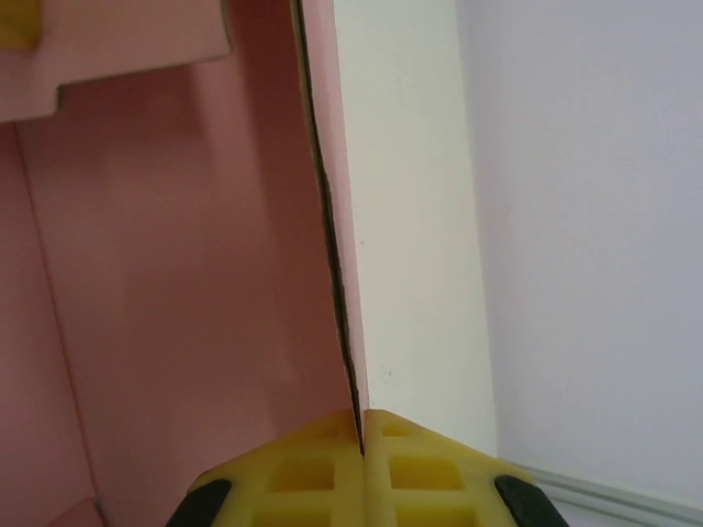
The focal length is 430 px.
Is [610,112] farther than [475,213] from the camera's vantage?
No

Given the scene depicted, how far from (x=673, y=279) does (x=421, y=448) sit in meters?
0.499

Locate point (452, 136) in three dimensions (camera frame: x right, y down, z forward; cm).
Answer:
(10.1, -13.0, 43.9)

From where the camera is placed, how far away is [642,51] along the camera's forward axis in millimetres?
397

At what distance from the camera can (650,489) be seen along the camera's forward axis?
0.551m

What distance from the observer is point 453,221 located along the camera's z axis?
0.448 m

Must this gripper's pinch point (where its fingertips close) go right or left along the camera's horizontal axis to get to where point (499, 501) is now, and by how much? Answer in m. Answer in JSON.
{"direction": "right", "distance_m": 0.019}

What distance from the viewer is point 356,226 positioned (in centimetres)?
28.8

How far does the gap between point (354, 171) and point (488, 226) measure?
302 mm

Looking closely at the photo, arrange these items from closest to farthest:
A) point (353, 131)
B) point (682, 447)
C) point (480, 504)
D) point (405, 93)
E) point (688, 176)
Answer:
point (480, 504)
point (353, 131)
point (405, 93)
point (688, 176)
point (682, 447)

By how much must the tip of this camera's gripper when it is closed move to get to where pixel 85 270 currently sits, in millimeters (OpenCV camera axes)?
(-86, -33, 41)

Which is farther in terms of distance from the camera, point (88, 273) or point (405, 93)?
point (405, 93)

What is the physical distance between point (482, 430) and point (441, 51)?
467mm

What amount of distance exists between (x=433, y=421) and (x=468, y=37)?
1.333 ft

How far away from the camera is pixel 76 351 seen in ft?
0.456

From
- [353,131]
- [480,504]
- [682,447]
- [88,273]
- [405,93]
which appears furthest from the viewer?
[682,447]

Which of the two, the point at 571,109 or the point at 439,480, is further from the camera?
the point at 571,109

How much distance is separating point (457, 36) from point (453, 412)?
0.400 meters

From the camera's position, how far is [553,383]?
565mm

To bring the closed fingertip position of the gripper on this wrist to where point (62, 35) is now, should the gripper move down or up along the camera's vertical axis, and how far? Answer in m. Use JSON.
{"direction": "up", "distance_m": 0.072}

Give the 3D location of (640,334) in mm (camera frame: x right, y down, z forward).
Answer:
(328, 81, 486)

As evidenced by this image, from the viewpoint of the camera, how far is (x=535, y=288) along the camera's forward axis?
531 mm

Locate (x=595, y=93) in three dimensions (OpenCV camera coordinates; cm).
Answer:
(24.3, -17.0, 42.7)

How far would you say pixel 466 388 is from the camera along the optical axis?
0.505 metres

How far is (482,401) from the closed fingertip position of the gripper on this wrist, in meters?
0.526

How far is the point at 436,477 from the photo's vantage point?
0.072 metres
